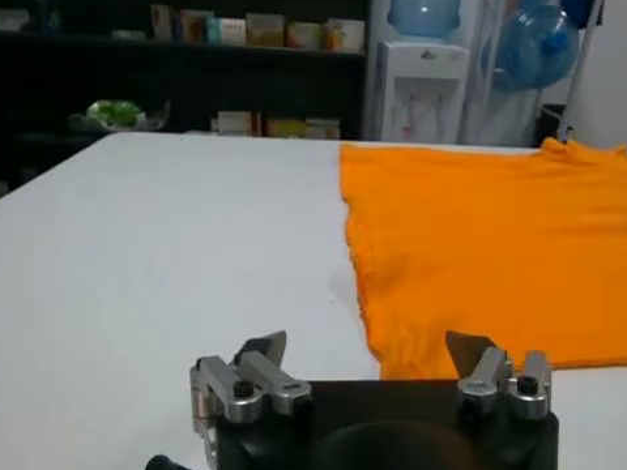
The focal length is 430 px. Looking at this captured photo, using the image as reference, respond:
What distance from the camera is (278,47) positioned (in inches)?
62.98

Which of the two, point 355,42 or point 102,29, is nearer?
point 355,42

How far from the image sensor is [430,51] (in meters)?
1.477

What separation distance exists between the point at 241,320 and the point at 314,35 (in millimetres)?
1684

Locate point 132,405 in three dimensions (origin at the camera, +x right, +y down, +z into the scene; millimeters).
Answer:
(-90, 86, 222)

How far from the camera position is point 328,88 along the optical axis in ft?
6.176

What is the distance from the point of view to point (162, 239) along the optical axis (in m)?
0.378

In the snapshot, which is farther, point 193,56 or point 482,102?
point 193,56

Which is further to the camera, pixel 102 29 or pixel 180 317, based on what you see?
pixel 102 29

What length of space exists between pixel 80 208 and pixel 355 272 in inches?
11.05

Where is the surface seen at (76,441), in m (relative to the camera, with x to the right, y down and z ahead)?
(-0.108, 0.095, 0.204)

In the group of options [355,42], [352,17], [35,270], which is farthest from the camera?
[352,17]

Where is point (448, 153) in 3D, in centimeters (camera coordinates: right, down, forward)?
(19.5, -11.7, 60.2)

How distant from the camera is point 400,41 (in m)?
1.564

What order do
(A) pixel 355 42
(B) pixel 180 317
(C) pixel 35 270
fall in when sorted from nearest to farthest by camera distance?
(B) pixel 180 317, (C) pixel 35 270, (A) pixel 355 42

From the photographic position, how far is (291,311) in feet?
0.953

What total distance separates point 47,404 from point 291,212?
0.847ft

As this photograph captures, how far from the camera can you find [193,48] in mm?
1674

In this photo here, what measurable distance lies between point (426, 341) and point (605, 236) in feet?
0.847

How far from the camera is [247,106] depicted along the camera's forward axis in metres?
1.930

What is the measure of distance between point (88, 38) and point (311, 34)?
2.698ft

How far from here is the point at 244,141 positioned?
0.650 meters

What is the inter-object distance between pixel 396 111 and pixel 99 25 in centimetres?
127.5
